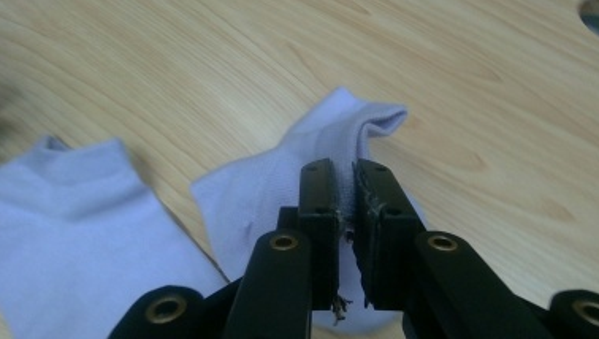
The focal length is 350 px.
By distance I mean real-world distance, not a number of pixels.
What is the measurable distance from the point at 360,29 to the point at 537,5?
0.441 feet

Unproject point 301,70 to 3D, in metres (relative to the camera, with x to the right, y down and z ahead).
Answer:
(0.002, -0.062, 0.218)

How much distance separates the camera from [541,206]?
178 mm

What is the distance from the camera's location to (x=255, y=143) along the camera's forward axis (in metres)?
0.195

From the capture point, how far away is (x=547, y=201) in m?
0.179

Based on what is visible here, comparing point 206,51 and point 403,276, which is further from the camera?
point 206,51

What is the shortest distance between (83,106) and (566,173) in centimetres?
28.0

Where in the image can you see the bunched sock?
(290, 175)

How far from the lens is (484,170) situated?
187 mm

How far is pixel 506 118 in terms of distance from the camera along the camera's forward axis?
20.2 cm

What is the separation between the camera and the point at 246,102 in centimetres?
20.7

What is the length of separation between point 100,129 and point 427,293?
0.654 feet

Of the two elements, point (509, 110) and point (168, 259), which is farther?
point (509, 110)

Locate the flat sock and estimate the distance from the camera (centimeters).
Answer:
(59, 228), 16.8 centimeters

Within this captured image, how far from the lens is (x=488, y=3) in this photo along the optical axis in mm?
246

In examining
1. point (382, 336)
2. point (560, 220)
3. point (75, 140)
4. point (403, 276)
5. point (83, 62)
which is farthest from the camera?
point (83, 62)

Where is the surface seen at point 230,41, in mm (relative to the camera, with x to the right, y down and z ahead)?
(-45, -84, 228)

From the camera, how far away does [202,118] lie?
0.663 feet

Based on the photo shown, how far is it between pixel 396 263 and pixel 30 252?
0.576 ft
